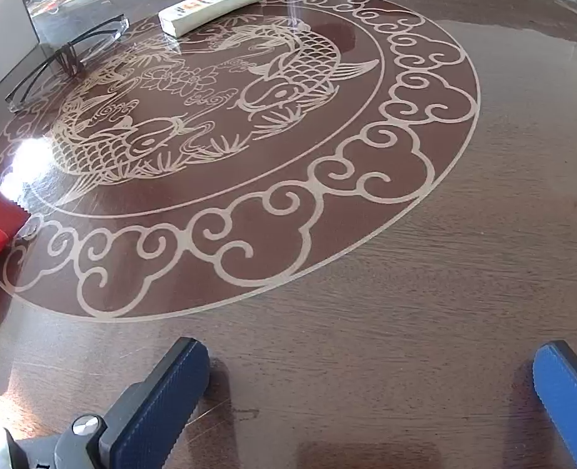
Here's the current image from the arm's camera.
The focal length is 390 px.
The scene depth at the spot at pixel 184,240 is 15.2 centimeters.
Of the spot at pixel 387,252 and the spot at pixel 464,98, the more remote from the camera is the spot at pixel 464,98.
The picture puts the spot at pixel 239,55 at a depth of 23.8 centimeters.
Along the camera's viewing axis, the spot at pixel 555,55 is 20.0 centimeters out.
